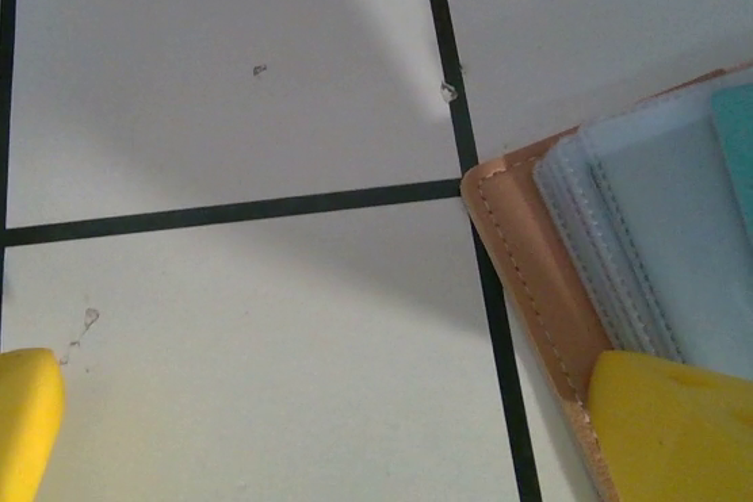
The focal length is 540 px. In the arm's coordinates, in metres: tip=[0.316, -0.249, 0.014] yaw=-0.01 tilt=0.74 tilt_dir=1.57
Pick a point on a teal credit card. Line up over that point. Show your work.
Teal credit card: pixel (733, 102)
Where the gripper would land: (325, 374)
Gap right in the picture ≈ 0.079 m
Gap up in the picture ≈ 0.050 m
Picture right, in the arm's axes = (cos(yaw), sin(yaw)) = (cos(-0.01), sin(-0.01)) = (1.000, -0.010)
Picture up, in the arm's axes = (-sin(yaw), cos(yaw)) = (0.010, 1.000)
Move = gap right * picture right + gap up * picture up = 0.079 * (1.000, -0.010) + 0.050 * (0.010, 1.000) = (0.080, 0.049) m
Target = tip + move = (0.316, -0.249) + (0.080, 0.049) = (0.396, -0.200) m
Length of the move = sqrt(0.080^2 + 0.049^2) = 0.094 m
Lined up to begin with (within 0.02 m)? 0.094 >= 0.02, so no
